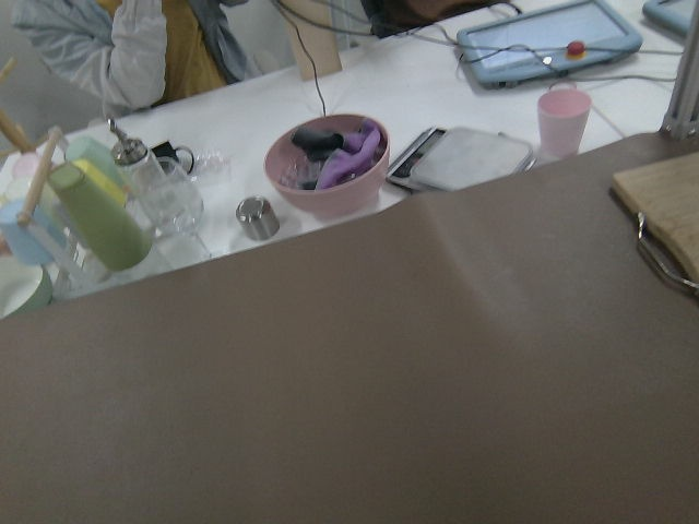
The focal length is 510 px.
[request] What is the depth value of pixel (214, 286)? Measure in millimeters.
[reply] 614
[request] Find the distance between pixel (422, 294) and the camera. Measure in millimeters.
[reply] 542
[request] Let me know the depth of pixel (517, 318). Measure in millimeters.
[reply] 499
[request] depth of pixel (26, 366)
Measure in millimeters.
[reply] 596
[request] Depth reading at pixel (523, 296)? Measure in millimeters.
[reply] 513
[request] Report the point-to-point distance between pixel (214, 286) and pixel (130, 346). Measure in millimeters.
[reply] 115
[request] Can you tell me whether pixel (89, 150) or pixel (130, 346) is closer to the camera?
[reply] pixel (130, 346)
